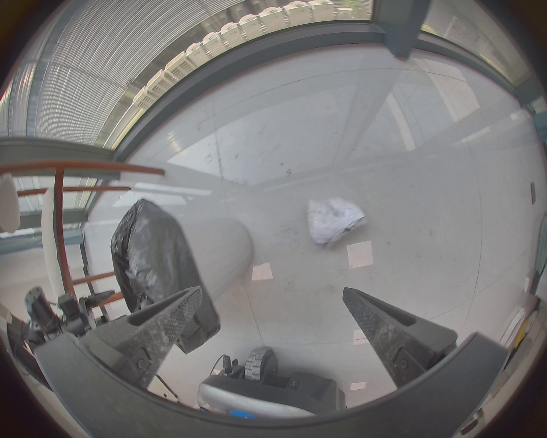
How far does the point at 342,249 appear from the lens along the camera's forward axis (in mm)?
346

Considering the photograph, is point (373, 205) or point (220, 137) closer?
point (373, 205)

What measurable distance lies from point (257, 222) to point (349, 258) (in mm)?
257

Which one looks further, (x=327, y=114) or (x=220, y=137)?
(x=220, y=137)

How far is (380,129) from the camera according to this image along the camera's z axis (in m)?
0.291

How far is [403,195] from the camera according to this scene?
0.956 ft

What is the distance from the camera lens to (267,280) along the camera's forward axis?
40.7cm

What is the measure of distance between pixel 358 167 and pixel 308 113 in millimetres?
192

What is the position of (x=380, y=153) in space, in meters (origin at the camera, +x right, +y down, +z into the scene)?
(0.268, -0.163, 0.299)

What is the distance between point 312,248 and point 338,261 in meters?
0.075

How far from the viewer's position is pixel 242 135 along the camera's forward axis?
1.286ft

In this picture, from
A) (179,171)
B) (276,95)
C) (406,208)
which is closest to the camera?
(406,208)

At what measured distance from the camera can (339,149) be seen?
32.7 centimetres

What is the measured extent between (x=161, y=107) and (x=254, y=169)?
514mm

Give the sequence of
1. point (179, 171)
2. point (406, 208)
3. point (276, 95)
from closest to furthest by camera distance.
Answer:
point (406, 208) → point (276, 95) → point (179, 171)

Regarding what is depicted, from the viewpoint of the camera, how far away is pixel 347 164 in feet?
1.068

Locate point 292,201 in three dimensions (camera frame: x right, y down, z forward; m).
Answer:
(0.050, -0.045, 0.370)

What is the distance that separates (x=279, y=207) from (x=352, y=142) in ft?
0.824

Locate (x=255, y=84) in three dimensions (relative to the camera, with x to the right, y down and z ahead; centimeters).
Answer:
(-5.6, -42.8, 36.7)

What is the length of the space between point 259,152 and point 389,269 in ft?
1.541

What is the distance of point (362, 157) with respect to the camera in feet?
1.029

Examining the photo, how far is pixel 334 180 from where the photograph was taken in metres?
0.338

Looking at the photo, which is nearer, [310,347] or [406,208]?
[406,208]
